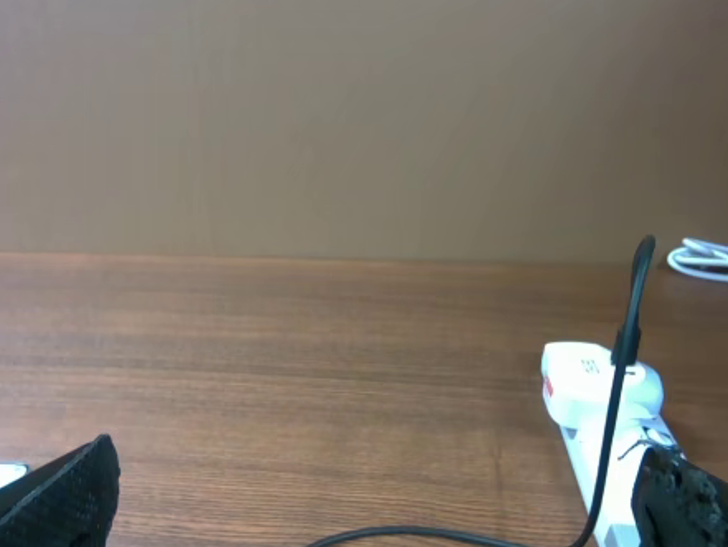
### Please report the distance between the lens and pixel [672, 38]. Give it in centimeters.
It's 52.0 cm away.

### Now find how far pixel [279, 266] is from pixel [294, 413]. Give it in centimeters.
I'd say 26.2 cm.

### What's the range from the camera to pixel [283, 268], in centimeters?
62.6 cm from the camera.

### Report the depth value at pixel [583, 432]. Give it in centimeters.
Pixel [583, 432] sits about 33.3 cm away.

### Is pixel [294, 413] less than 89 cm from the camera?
yes

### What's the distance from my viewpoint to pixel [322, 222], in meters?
It's 0.631 m away.

